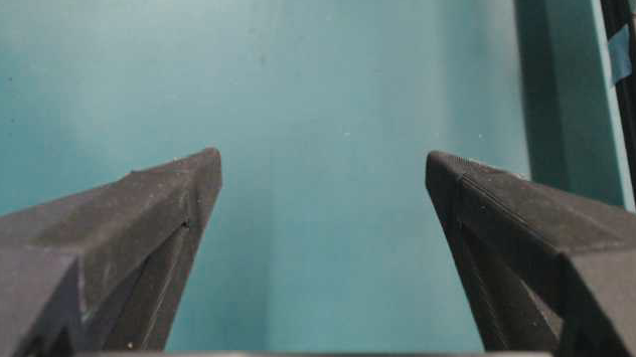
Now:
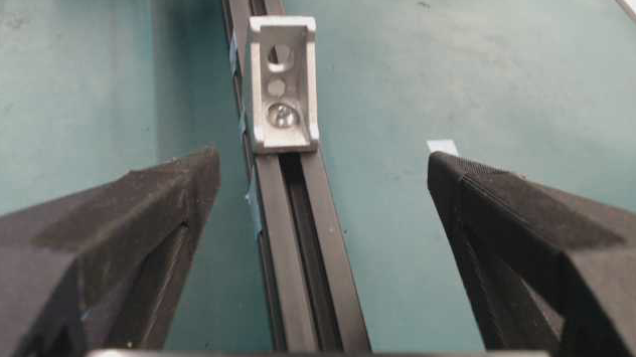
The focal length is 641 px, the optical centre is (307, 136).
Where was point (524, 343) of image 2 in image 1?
on the gripper
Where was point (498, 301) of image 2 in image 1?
on the gripper
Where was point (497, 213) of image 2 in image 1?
on the gripper
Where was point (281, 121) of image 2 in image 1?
out of view
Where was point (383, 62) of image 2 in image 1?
out of view
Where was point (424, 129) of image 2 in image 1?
out of view
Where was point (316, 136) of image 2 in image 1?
out of view
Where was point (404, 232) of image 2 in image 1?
out of view
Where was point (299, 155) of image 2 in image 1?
out of view
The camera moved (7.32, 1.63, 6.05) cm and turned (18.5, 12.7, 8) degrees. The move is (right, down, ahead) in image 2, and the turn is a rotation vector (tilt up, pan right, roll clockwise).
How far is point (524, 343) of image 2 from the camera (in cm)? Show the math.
Match in image 1: it moves with the camera, so can't triangulate
Depth by eye ≈ 12.1 cm
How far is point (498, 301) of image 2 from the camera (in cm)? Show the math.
Match in image 1: it moves with the camera, so can't triangulate
Depth by eye ≈ 12.8 cm
